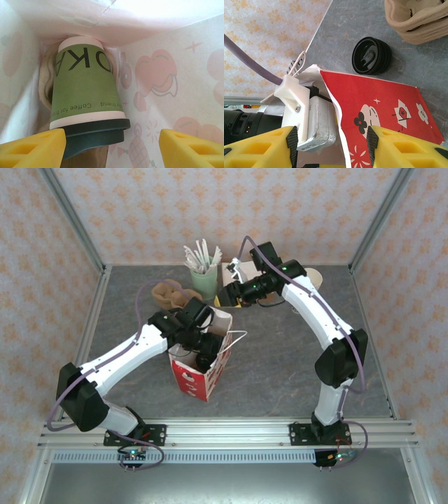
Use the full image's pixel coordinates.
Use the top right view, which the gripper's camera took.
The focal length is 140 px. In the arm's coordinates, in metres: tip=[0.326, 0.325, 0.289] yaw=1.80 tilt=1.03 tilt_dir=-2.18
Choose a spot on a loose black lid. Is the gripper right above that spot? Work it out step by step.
Loose black lid: pixel (371, 57)
Going straight down, the gripper lands at: (439, 119)
Gap right in the image ≈ -0.098 m
Gap up in the image ≈ 0.138 m
Image right, in the arm's axes = (cos(yaw), sin(yaw)) = (cos(1.80), sin(1.80)) = (-0.227, 0.974)
Image up, in the arm's axes = (-sin(yaw), cos(yaw)) = (-0.974, -0.227)
Move = gap right · image right + gap up · image up = -0.098 · (-0.227, 0.974) + 0.138 · (-0.974, -0.227) = (-0.112, -0.127) m
Goal = tip + move = (0.326, 0.325) + (-0.112, -0.127) = (0.214, 0.198) m
Length of the move = √((-0.112)² + (-0.127)²) = 0.169 m
Lined up (within 0.02 m)? 0.169 ≥ 0.02, so no
